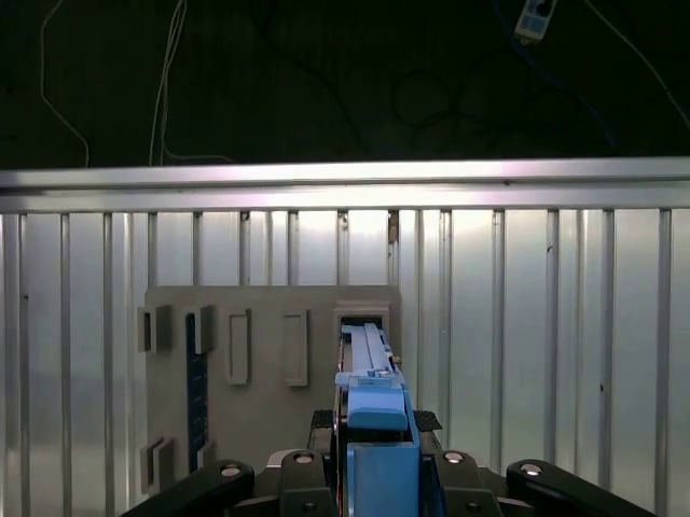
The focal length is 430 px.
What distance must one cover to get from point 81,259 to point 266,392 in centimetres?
19.6

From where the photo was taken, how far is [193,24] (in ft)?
4.011

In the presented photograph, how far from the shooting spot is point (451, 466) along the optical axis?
0.111 meters

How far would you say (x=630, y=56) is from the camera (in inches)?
42.76

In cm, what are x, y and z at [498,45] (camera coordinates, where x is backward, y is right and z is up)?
(-111.8, 41.0, 57.9)

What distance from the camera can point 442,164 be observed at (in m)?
0.327

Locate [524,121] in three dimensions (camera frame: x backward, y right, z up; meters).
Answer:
(-1.117, 0.477, 0.378)

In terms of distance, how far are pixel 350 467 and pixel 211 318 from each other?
0.773 ft

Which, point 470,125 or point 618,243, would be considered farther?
point 470,125

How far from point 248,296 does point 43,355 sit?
196 millimetres

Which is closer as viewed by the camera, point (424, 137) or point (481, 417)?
point (481, 417)

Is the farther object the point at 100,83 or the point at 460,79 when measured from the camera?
the point at 100,83

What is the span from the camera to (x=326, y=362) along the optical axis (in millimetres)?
330

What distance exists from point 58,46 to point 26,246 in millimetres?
1258

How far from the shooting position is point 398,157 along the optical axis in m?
1.157

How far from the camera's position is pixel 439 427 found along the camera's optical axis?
14.4 cm

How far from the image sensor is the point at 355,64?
1.163 meters

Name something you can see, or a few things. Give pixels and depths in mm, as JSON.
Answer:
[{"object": "floor", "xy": [325, 75], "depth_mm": 1173}, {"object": "disk", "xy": [380, 474], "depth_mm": 125}]
